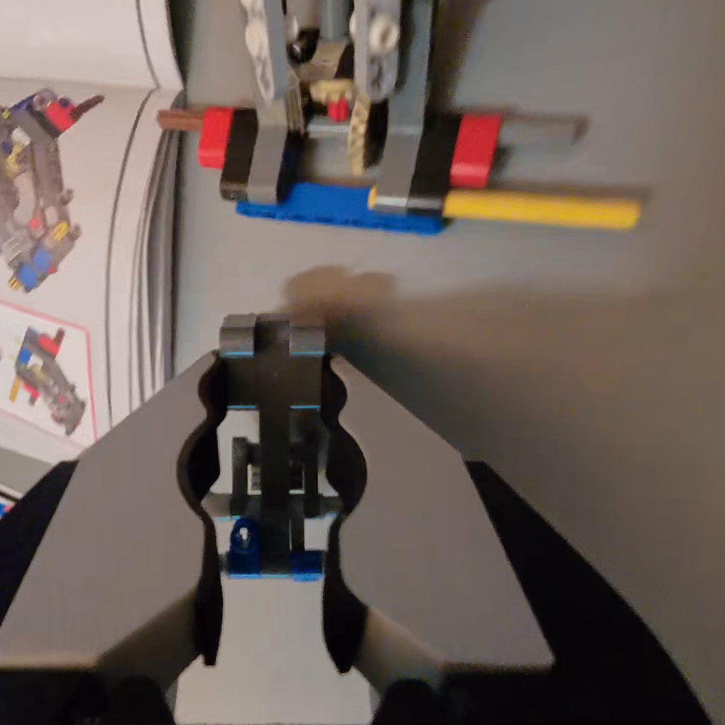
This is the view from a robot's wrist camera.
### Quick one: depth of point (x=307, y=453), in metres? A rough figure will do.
Approximately 0.14 m

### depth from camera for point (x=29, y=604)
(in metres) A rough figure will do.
Approximately 0.06 m

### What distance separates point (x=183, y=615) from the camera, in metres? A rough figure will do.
Approximately 0.06 m

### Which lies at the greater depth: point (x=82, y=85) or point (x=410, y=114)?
Point (x=82, y=85)

